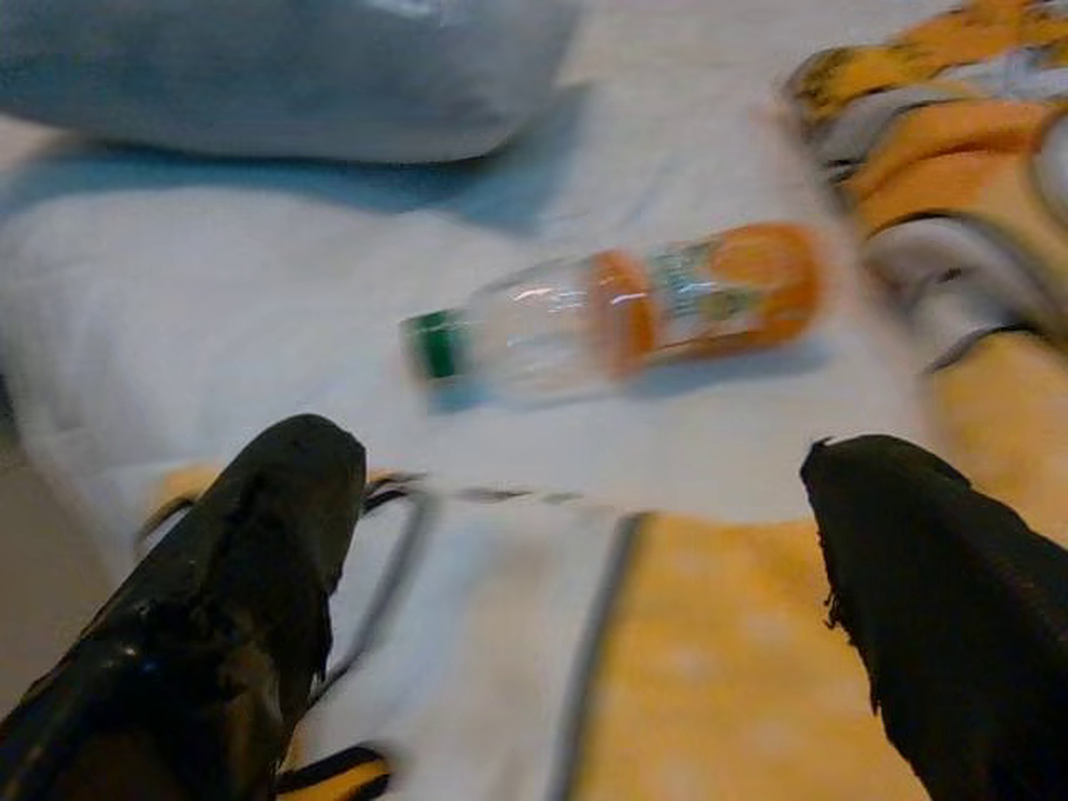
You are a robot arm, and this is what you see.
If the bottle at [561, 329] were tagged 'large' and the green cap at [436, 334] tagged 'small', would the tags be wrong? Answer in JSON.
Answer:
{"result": "no"}
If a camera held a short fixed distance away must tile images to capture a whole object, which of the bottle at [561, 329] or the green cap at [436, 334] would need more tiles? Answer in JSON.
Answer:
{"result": "the bottle"}
